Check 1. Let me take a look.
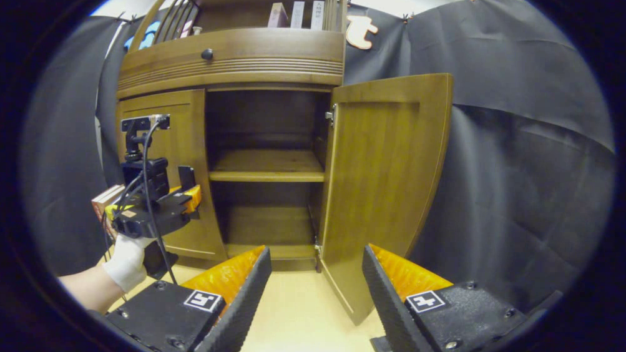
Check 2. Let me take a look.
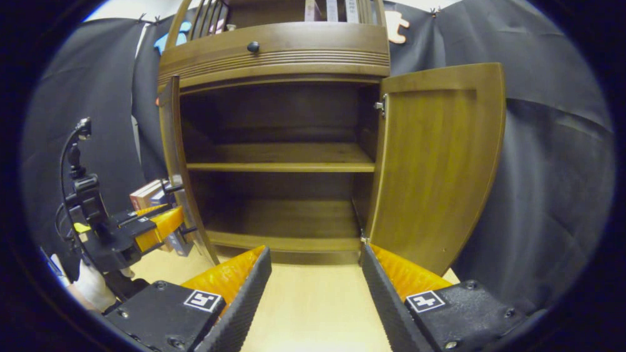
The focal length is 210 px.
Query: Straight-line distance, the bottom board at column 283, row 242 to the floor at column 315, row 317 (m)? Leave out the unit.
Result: 0.276
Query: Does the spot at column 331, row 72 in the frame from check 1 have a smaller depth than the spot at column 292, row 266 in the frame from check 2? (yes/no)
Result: yes
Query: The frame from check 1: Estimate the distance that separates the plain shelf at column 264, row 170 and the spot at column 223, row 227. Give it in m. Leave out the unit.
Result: 0.352
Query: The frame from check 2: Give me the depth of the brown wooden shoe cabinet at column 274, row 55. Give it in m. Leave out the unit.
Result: 0.336
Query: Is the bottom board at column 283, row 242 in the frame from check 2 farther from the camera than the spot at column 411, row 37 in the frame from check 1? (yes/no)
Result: no
